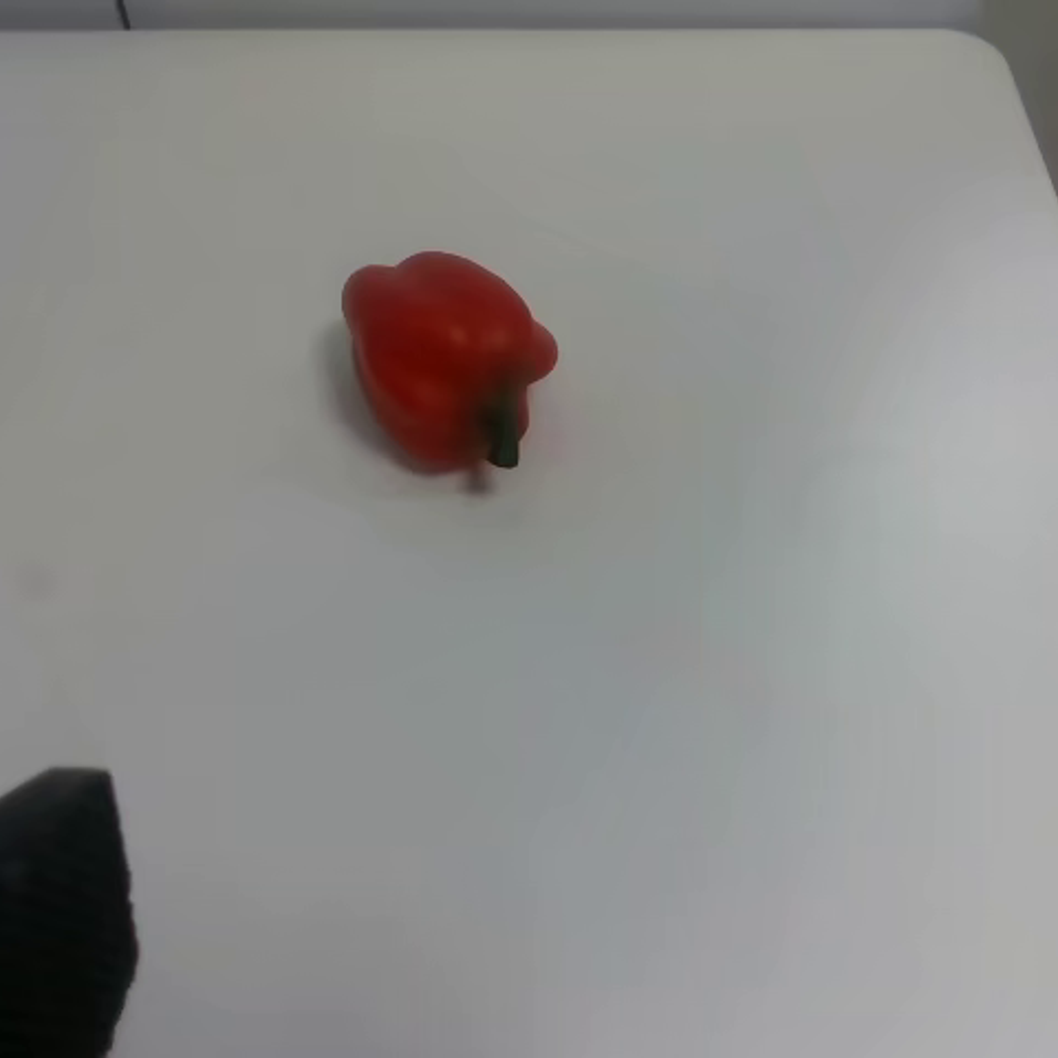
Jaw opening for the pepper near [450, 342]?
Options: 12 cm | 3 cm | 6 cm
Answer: 6 cm
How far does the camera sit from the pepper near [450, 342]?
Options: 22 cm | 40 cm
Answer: 40 cm
